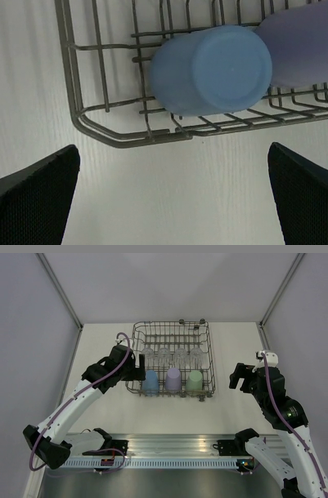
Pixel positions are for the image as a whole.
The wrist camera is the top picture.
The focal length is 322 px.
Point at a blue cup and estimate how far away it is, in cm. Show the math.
Position in the image: (210, 70)
Edge pixels: (202, 30), (219, 114)
Size in the image = sqrt((219 - 202)^2 + (114 - 30)^2) = 86 px
Real size ≈ 6.0 cm
Distance from the camera = focal length * real size / size in the image = 322 * 6.0 / 86 = 22.5 cm
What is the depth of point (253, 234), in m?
0.390
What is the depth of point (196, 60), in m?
0.214
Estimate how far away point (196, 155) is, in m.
0.371
